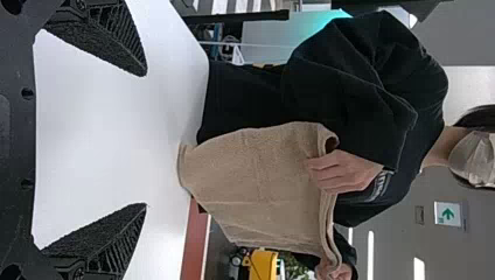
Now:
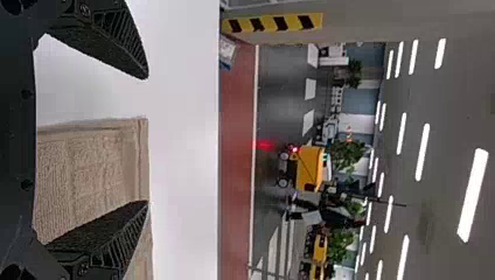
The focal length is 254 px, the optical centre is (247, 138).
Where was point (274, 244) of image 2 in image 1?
out of view
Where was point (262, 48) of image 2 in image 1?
hidden
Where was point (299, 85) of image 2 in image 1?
hidden
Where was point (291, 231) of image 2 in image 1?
out of view
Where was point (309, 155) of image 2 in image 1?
[263, 261]
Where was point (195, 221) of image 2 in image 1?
out of view
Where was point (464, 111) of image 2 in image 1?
[398, 221]
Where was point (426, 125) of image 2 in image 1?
[370, 232]
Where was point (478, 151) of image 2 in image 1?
[415, 261]
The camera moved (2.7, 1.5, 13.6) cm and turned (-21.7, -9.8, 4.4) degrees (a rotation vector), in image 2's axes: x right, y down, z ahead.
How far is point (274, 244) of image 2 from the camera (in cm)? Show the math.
In image 1: out of view, so can't triangulate
Depth by eye ≈ 481.4 cm
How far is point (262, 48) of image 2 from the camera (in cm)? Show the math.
In image 1: hidden, so can't triangulate
Depth by eye ≈ 311.4 cm
